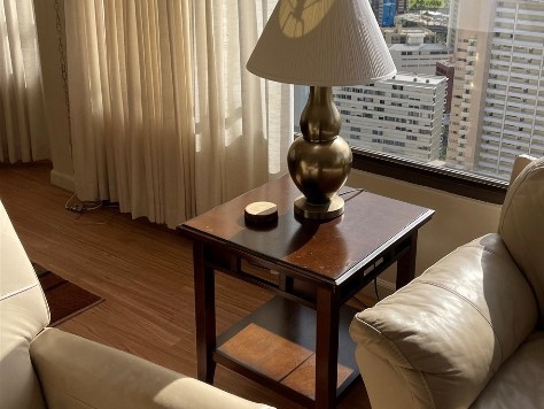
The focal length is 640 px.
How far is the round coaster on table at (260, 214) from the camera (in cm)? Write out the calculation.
Endpoints: (243, 214), (278, 214)
Real size ≈ 10.3 cm
Apparent size = 278 − 243 = 35 px
Depth = focal length × real size ÷ apparent size = 640 × 10.3 ÷ 35 = 188.3 cm
